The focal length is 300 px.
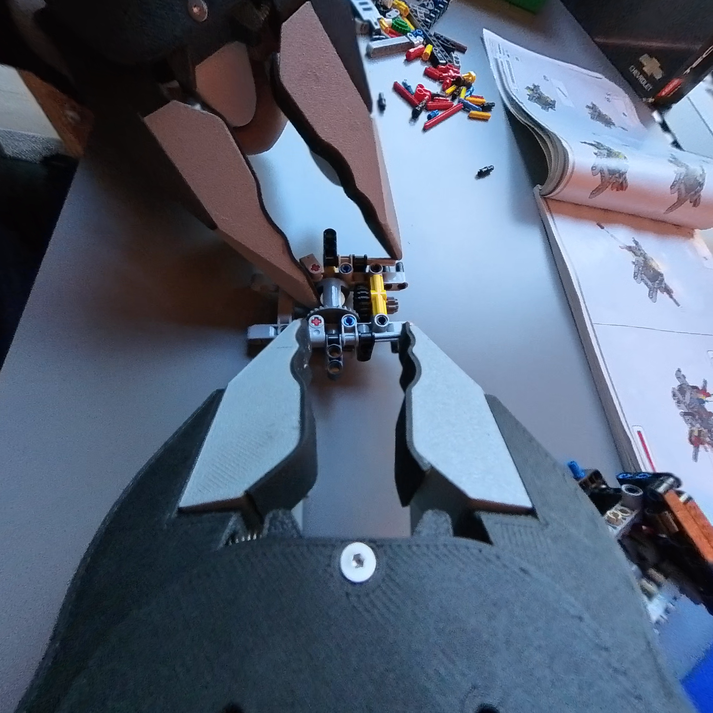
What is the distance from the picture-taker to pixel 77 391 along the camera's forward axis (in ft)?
0.436

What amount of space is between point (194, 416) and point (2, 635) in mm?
111

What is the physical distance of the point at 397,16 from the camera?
12.20 inches

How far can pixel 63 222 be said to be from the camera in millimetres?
158

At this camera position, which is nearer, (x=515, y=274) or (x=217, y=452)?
(x=217, y=452)

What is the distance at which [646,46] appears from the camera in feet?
1.280

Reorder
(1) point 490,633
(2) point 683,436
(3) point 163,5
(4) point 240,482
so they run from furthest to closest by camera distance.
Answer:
(2) point 683,436, (3) point 163,5, (4) point 240,482, (1) point 490,633

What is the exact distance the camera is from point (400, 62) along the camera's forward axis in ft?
0.966

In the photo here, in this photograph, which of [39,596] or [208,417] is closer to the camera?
[208,417]

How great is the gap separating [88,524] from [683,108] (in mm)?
778

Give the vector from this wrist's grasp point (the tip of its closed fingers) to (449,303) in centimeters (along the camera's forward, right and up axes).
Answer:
(4.9, 6.3, 2.2)

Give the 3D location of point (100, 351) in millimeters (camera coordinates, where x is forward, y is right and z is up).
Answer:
(141, -120, 2)

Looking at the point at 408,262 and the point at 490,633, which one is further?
the point at 408,262

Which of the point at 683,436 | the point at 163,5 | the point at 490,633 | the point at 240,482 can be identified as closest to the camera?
the point at 490,633

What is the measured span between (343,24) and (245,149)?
0.243 ft

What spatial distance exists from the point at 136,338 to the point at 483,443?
6.29 inches

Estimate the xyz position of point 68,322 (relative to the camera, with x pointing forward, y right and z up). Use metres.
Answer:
(0.142, -0.137, 0.016)

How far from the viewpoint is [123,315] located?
0.149m

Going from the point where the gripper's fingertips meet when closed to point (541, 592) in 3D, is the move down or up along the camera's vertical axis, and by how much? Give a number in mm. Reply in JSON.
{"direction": "down", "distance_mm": 51}

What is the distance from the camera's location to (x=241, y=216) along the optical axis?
127mm

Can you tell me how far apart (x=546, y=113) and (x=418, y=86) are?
13.6 centimetres

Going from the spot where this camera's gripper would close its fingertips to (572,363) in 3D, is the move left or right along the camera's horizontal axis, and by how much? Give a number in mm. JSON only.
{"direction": "right", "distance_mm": 151}

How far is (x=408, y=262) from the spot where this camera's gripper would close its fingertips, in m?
0.082

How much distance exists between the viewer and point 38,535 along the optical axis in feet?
0.372

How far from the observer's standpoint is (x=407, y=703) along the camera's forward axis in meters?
0.037

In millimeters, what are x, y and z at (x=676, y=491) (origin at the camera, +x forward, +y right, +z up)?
(133, 143, -60)

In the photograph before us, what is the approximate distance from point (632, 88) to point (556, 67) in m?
0.133
